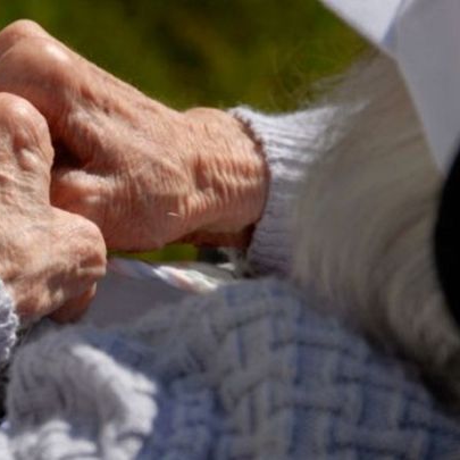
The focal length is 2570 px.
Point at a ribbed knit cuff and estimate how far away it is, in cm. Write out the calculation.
Location: (284, 178)
Opposite edges: (269, 273), (291, 114)
Size in the image = sqrt((291 - 269)^2 + (273 - 114)^2) = 161 px
Real size: about 7.0 cm
Distance = focal length * real size / size in the image = 2570 * 7.0 / 161 = 111.7 cm
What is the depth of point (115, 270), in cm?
108.4
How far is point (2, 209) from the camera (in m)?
1.010
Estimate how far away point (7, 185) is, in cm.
102.1
